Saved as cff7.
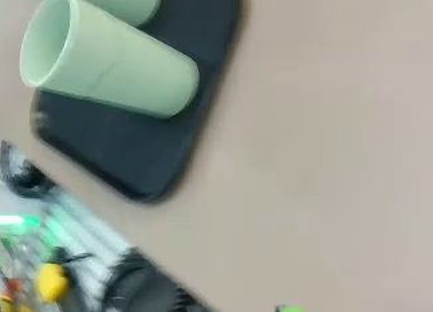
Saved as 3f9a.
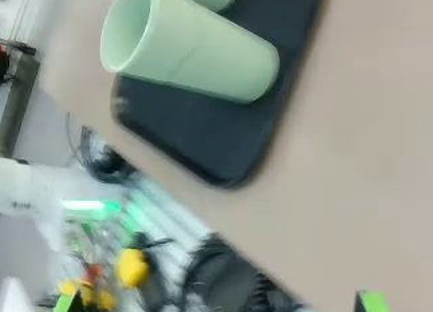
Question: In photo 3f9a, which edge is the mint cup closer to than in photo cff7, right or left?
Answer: right

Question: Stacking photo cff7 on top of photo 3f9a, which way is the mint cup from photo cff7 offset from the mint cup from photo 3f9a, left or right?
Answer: left

